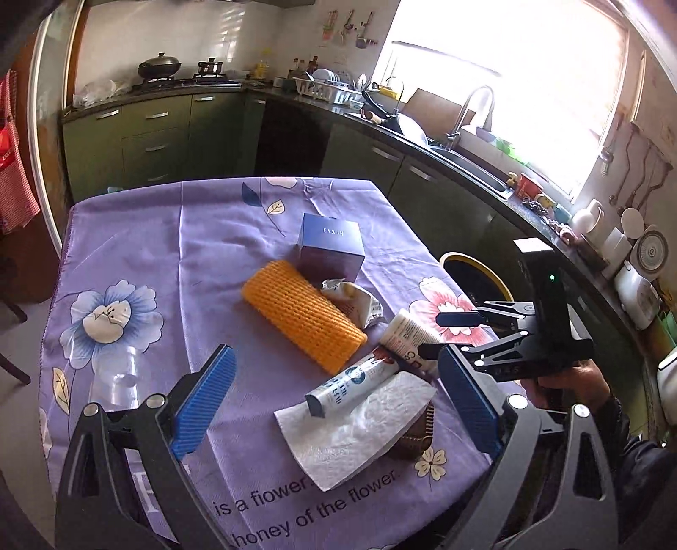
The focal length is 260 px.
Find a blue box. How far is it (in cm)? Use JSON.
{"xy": [330, 243], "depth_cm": 31.0}
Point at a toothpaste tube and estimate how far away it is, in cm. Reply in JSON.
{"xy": [339, 394], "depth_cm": 20.2}
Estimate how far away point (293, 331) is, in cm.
25.3
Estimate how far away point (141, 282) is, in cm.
24.9
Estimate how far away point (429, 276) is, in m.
0.41
